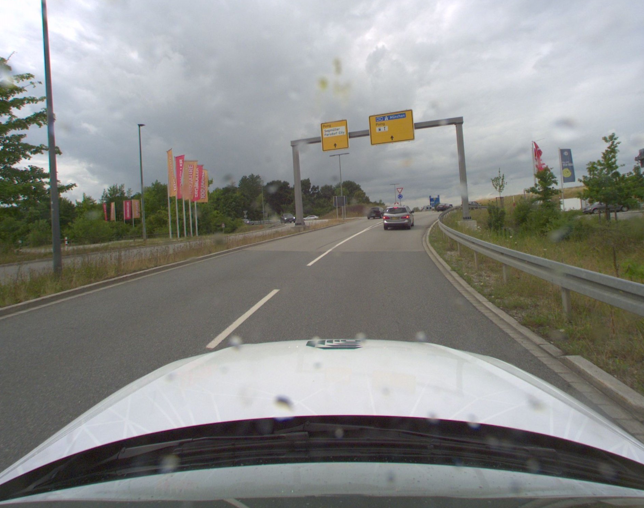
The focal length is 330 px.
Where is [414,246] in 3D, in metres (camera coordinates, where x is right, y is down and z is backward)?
(3.73, -0.31, -13.27)

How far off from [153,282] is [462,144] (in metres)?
19.8

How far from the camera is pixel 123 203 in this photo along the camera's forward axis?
73.3 metres

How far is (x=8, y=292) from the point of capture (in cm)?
686

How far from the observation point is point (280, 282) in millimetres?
7632

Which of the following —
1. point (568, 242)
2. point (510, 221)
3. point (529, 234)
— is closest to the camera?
point (568, 242)

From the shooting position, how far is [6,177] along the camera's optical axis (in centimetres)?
1740

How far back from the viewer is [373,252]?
1211 cm

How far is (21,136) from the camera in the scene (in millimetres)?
17119

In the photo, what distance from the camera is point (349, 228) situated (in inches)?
978

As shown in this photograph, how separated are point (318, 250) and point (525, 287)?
7984 mm

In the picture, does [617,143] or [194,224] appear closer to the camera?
[617,143]

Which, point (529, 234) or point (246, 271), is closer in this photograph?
point (246, 271)

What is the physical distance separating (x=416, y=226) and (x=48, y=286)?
852 inches

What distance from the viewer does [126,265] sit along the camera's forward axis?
863 cm

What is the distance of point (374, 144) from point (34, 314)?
20323 millimetres

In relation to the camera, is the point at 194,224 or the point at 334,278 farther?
the point at 194,224

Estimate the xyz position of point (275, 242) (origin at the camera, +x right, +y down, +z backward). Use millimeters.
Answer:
(-2296, -604, -16765)

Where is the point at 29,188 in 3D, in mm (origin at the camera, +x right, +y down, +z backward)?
(-14013, -3143, -16024)

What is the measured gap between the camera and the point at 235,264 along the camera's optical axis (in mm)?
10155

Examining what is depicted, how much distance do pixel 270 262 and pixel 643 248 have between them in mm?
16982

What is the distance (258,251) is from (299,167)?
1273 centimetres

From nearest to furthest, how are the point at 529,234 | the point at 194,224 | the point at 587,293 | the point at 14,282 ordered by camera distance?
the point at 587,293 < the point at 14,282 < the point at 529,234 < the point at 194,224
